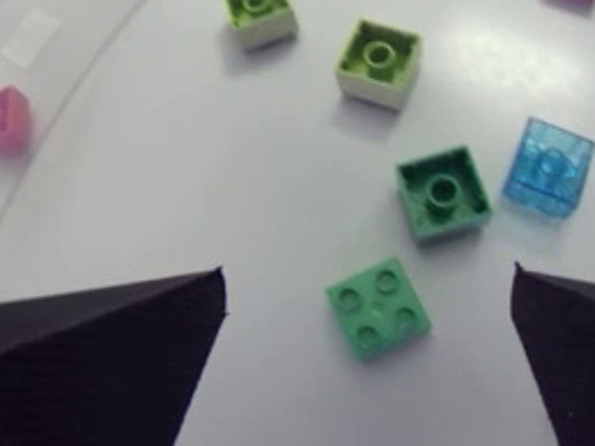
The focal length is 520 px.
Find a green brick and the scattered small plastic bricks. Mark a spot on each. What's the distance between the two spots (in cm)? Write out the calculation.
Green brick: at (377, 306), depth: about 19.3 cm
Scattered small plastic bricks: at (437, 196), depth: about 21.7 cm
Difference in the image plane: about 4.8 cm
Depth difference = 21.7 - 19.3 = 2.4 cm
Straight-line distance = sqrt(difference in the image plane^2 + depth difference^2) = sqrt(4.8^2 + 2.4^2) = 5.4 cm
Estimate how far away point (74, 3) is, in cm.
23.8
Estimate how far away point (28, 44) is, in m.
0.22
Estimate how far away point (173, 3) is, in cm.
28.7
